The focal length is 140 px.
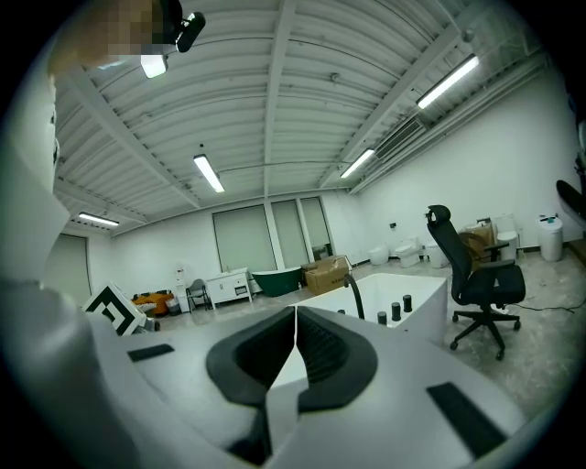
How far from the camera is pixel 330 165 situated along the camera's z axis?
11.085 feet

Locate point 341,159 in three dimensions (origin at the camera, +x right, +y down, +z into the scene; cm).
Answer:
(112.8, -185.0, 295.2)

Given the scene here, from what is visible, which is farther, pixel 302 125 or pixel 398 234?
pixel 398 234

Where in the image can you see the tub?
(403,293)

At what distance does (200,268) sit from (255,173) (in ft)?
9.799

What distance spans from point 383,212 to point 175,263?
6434mm

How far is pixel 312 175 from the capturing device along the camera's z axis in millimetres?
3787

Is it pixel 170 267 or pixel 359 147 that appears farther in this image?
pixel 170 267

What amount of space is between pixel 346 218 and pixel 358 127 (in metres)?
2.952

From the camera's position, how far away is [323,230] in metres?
4.566

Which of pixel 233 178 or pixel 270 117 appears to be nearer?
pixel 270 117

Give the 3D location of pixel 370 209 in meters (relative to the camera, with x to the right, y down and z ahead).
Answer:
(2.607, -0.967, 4.370)

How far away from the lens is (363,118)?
1.893m

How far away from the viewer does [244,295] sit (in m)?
3.210

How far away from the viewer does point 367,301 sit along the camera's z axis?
3.922 feet

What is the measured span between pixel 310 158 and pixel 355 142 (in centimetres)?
106.8

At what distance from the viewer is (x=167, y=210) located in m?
3.165

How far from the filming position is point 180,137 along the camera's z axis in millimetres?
1426
